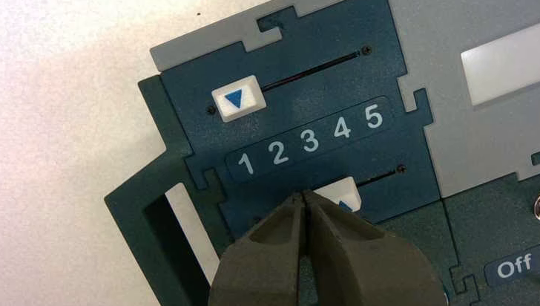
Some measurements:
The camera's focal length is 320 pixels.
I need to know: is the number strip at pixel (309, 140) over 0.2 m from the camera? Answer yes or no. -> no
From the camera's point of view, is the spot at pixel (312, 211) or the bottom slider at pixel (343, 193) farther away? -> the bottom slider at pixel (343, 193)
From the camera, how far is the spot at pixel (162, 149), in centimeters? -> 23.3 cm
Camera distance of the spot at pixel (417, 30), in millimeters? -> 133 mm
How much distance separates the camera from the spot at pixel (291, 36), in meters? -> 0.133 m
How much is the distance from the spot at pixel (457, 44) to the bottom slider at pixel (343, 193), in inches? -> 3.2 in
